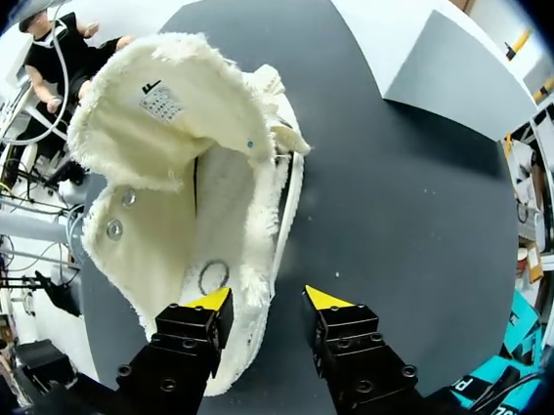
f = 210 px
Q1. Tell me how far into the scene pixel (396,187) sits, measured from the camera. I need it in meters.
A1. 0.177 meters

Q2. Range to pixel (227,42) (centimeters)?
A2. 22.4 centimeters

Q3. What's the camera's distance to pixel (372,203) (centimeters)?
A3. 17.4 centimeters

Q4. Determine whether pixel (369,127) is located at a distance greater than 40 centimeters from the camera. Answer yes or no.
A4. No

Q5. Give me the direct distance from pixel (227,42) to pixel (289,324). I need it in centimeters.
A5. 35.7 centimeters

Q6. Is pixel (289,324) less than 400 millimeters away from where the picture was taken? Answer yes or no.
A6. Yes

